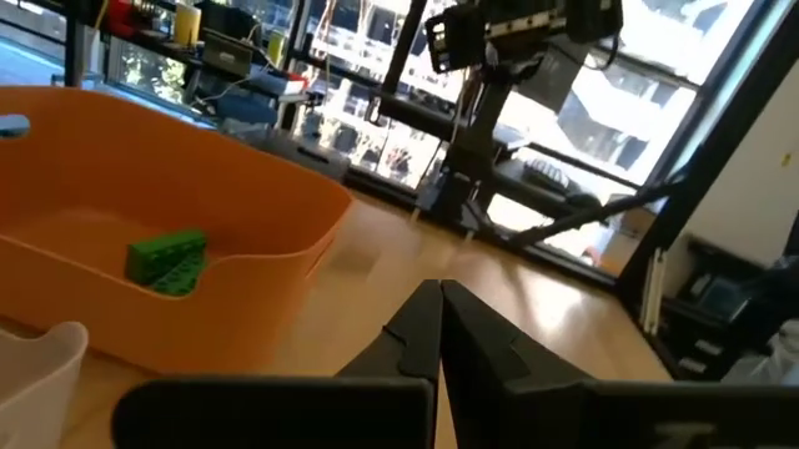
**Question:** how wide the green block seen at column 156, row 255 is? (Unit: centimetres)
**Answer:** around 3 centimetres

